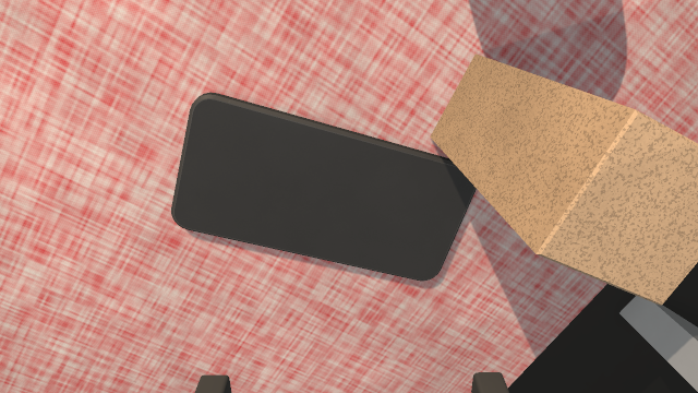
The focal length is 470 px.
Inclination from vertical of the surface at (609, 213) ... 90°
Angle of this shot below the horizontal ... 66°
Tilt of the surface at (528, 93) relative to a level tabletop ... 90°
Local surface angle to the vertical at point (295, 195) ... 90°
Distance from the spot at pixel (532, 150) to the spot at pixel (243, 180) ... 14 cm
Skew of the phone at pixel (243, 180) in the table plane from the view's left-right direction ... 17°
